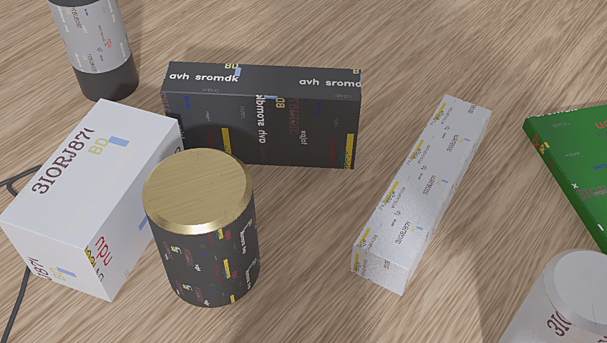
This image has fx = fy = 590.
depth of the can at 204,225 0.371 meters
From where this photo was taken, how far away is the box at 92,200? 0.423 meters
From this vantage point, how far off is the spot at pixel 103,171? 0.441 meters
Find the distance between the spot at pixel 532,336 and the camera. 0.343 meters
